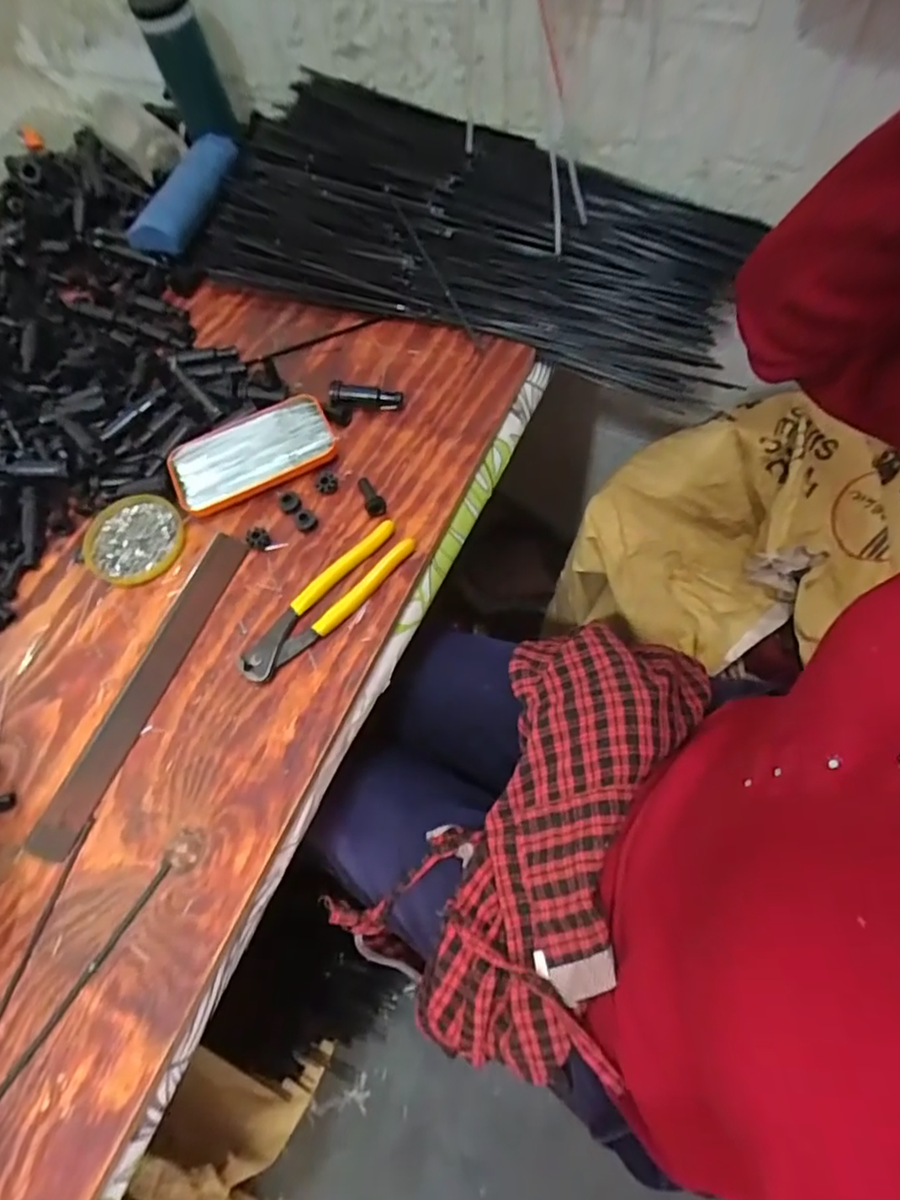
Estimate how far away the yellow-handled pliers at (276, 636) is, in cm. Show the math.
Edge pixels: (390, 520), (245, 678)
Real size parallel to the image plane: about 17.0 cm
Size in pixels = sqrt((390 - 245)^2 + (678 - 520)^2) = 214 px
Focal length: about 610 px
Depth = focal length * real size / size in pixels = 610 * 17.0 / 214 = 48.5 cm
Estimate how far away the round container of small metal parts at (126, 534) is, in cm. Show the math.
Edge pixels: (83, 539), (185, 539)
Real size parallel to the image plane: about 8.8 cm
Size in pixels = 185 - 83 = 102 px
Depth = focal length * real size / size in pixels = 610 * 8.8 / 102 = 52.6 cm
